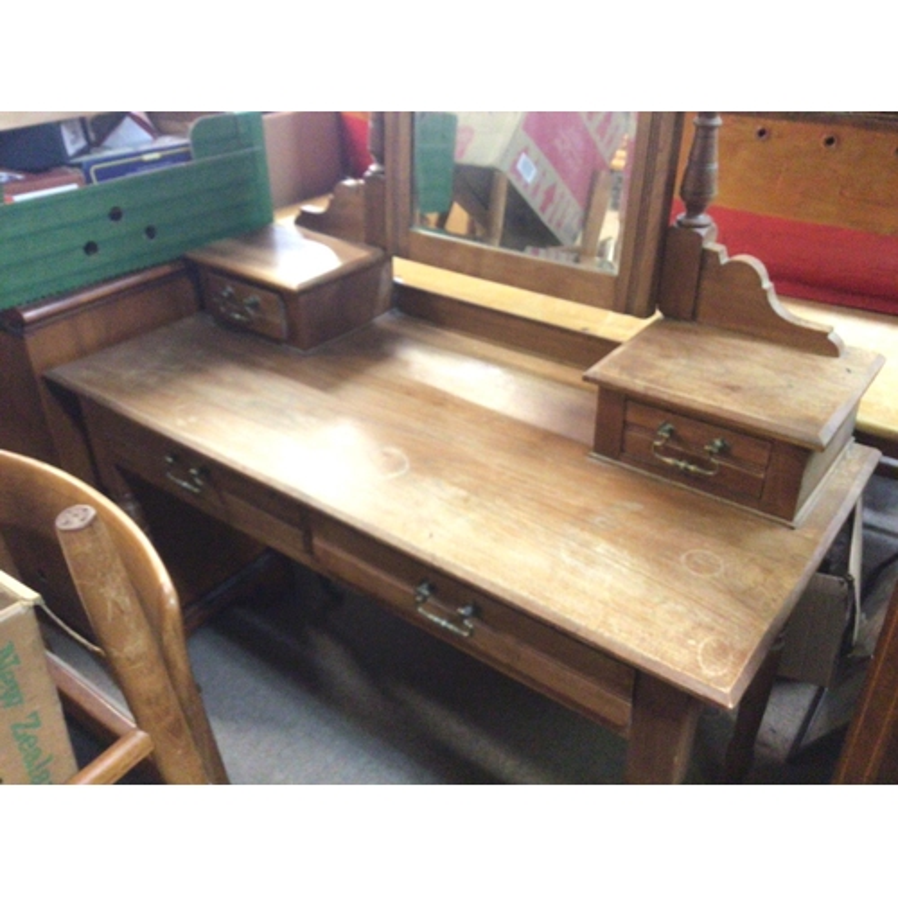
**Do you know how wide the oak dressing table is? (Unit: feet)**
Best guess: 2.9 ft.

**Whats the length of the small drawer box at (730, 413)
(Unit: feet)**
Probably 1.0 ft.

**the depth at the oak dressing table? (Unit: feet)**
4.9 ft or so.

